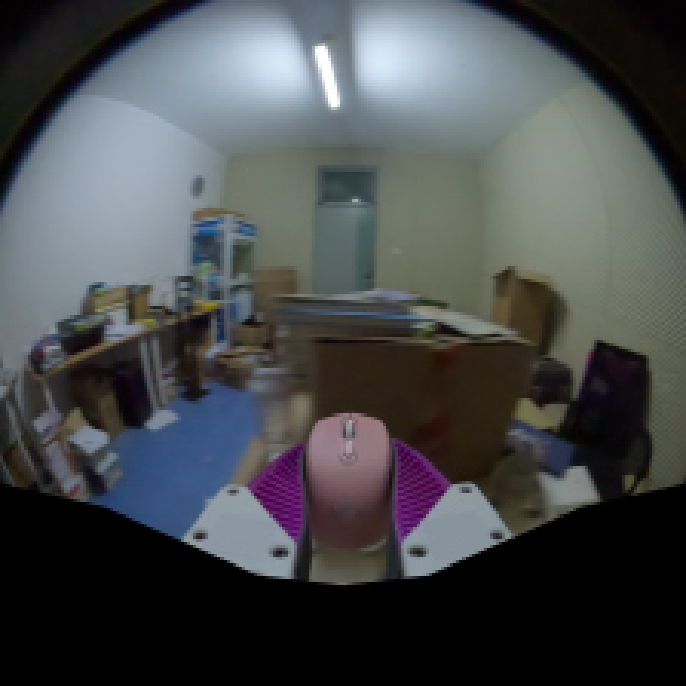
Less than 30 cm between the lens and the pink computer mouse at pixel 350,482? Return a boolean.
True
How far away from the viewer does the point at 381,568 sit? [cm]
Approx. 29.3 cm.
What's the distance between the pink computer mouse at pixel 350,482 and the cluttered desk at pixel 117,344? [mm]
Approx. 2053 mm.
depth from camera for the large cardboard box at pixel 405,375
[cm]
Approx. 40.1 cm.
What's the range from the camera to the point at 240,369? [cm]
Approx. 249.6 cm.
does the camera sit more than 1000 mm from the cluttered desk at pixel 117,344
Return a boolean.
True
